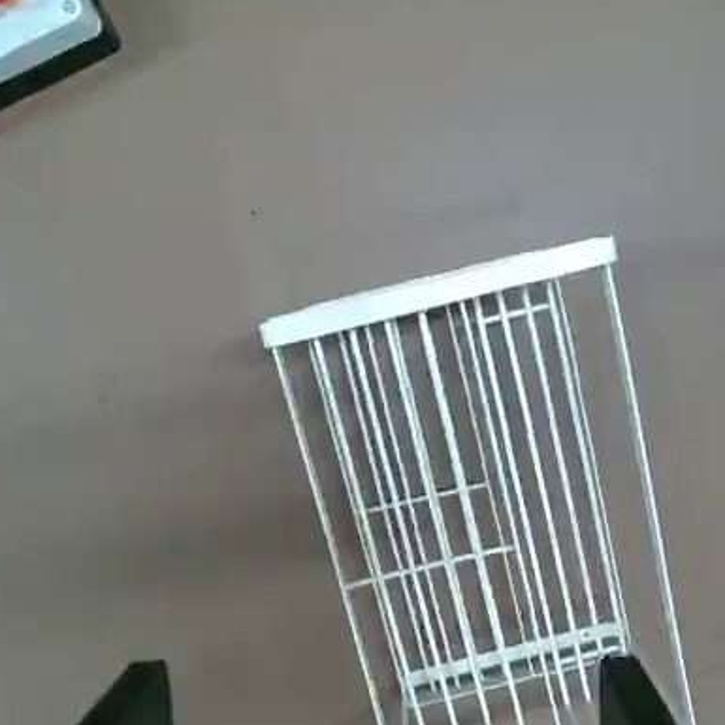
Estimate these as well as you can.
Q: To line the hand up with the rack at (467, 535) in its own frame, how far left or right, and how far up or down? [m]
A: right by 0.034 metres, down by 0.089 metres
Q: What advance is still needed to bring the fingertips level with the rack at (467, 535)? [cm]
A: 38.9 centimetres
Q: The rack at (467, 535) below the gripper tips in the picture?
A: no
